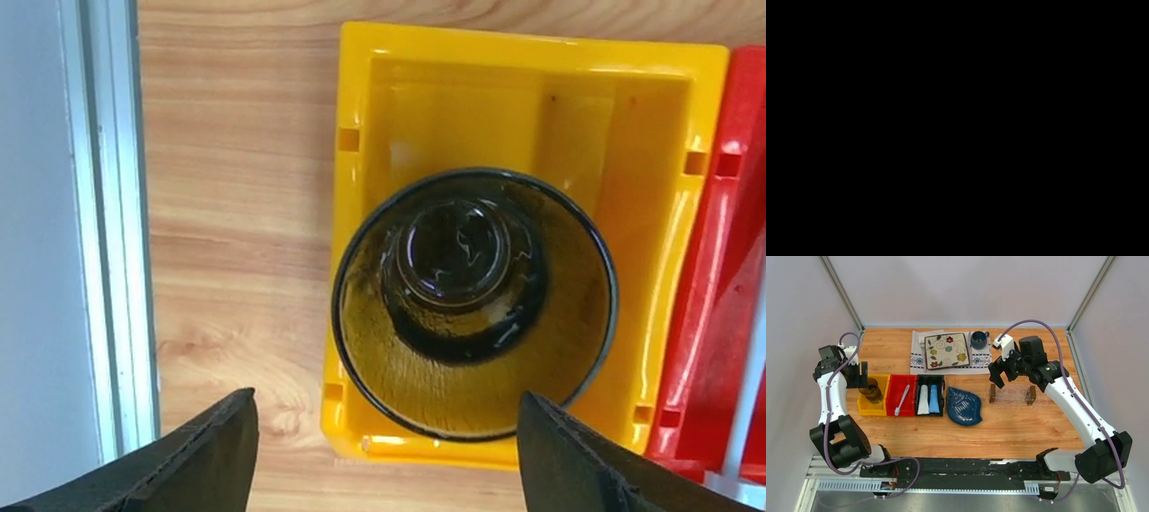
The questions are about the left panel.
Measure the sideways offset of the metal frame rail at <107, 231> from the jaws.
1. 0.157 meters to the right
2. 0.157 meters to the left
2.
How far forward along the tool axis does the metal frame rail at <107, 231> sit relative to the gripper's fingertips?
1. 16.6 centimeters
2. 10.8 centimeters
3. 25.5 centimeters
1.
